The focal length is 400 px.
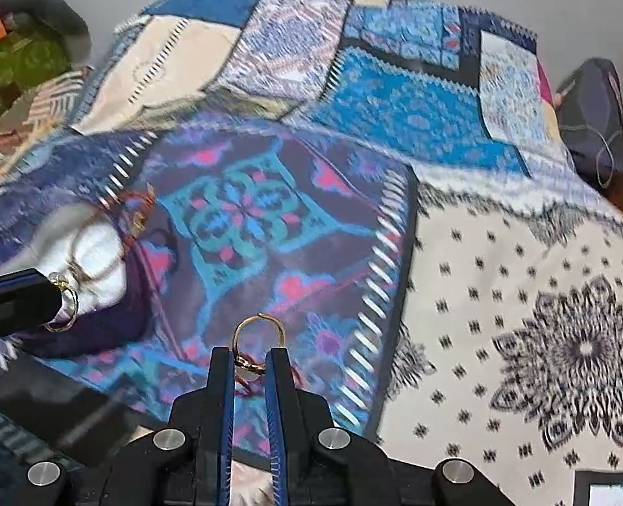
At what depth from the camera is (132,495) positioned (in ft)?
0.18

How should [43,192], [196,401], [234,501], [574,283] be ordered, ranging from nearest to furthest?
[196,401] < [234,501] < [574,283] < [43,192]

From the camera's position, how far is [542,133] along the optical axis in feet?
1.66

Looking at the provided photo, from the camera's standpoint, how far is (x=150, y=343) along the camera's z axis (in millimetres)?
210

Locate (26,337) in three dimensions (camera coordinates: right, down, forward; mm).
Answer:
(-164, 49, 187)

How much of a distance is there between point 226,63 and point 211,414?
60.0 cm

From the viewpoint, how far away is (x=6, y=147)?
0.79m

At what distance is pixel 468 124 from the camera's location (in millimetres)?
494

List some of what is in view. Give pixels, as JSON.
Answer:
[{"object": "gold ring", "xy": [257, 331]}]

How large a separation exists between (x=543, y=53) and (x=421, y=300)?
1461mm

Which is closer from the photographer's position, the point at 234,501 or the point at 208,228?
the point at 234,501

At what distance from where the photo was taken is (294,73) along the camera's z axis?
1.766ft

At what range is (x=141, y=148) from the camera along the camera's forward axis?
0.966ft

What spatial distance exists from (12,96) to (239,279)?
128.6 cm

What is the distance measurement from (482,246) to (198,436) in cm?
20.5

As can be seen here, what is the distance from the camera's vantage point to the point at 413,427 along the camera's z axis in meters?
0.18

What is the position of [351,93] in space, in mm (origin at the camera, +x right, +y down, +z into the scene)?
(61, -219, 522)
